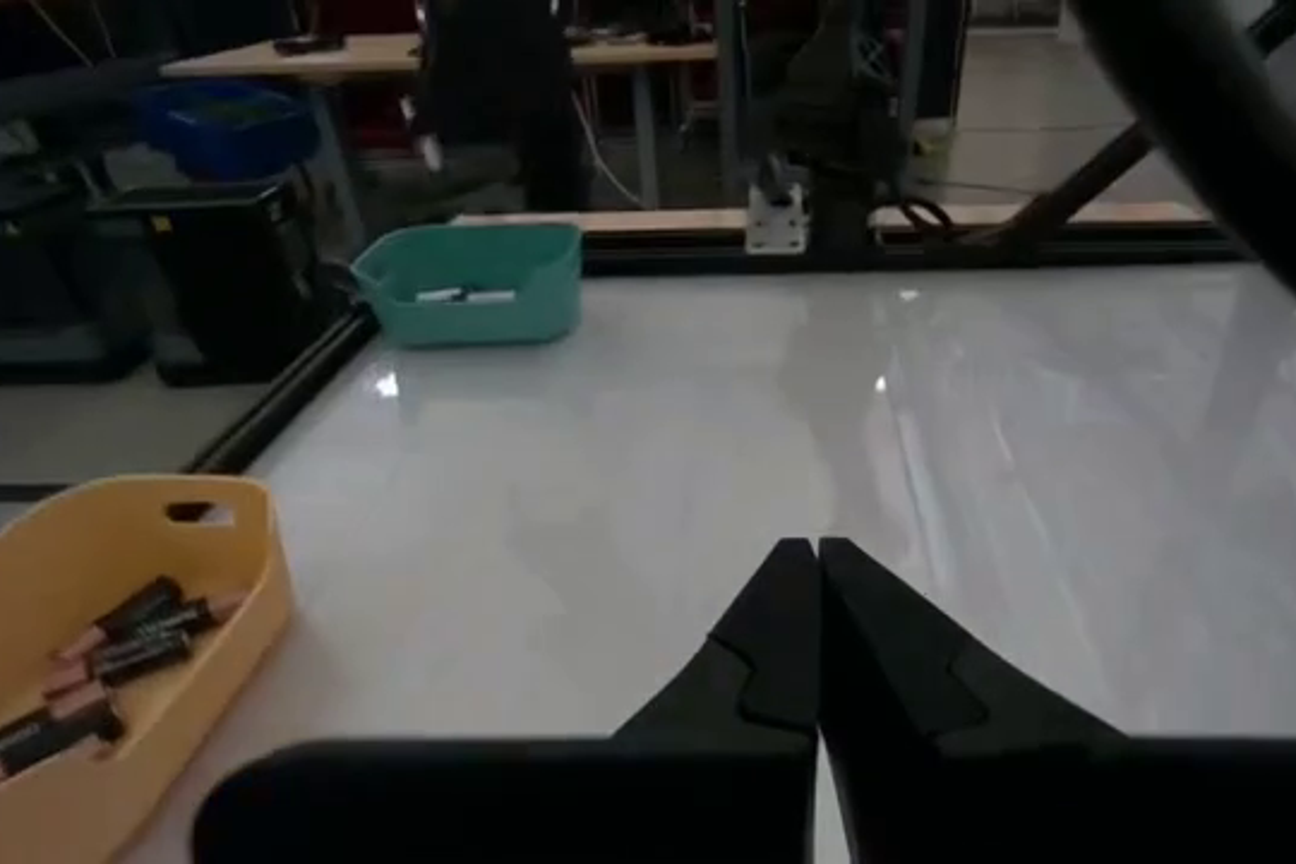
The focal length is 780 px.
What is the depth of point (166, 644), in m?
0.317
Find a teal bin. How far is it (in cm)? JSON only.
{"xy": [471, 277], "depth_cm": 61.7}
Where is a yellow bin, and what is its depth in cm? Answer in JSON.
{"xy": [85, 661], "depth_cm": 31.0}
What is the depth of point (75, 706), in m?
0.291
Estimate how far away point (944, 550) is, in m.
0.368
